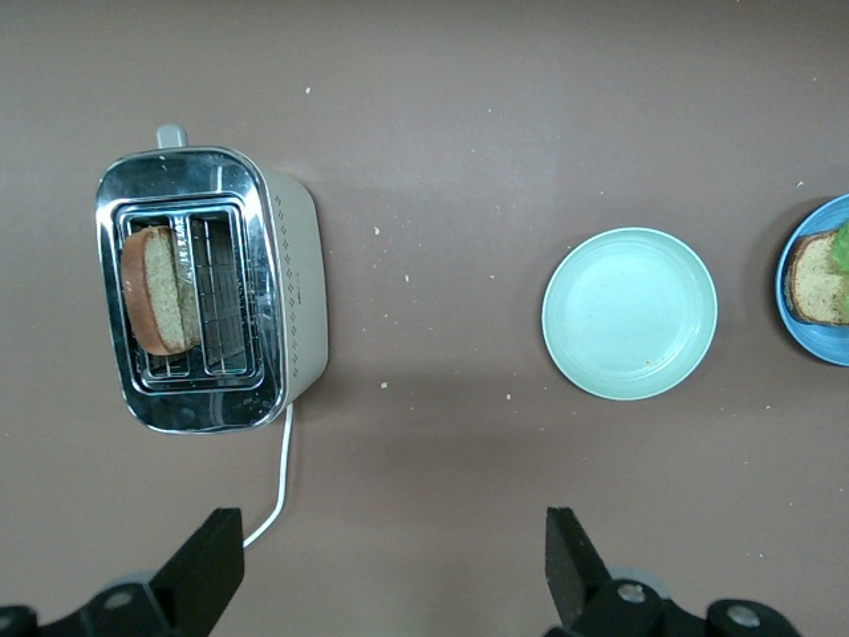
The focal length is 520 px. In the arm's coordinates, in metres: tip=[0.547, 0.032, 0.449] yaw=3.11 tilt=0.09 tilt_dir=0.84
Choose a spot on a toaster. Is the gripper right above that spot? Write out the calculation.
Toaster: at (214, 284)
Going straight down, the gripper lands at: (442, 317)
Error right in the image ≈ -0.204 m
Error up in the image ≈ 0.053 m
Image right, in the arm's axes = (cos(yaw), sin(yaw)) = (cos(3.11), sin(3.11)) = (-1.000, 0.032)
Image up, in the arm's axes = (-sin(yaw), cos(yaw)) = (-0.032, -1.000)
Move = error right * image right + error up * image up = -0.204 * (-1.000, 0.032) + 0.053 * (-0.032, -1.000) = (0.202, -0.060) m
Target = tip + move = (0.547, 0.032) + (0.202, -0.060) = (0.749, -0.028) m
Length of the move = sqrt(0.202^2 + (-0.060)^2) = 0.211 m
Lined up (within 0.02 m)? 0.211 >= 0.02, so no
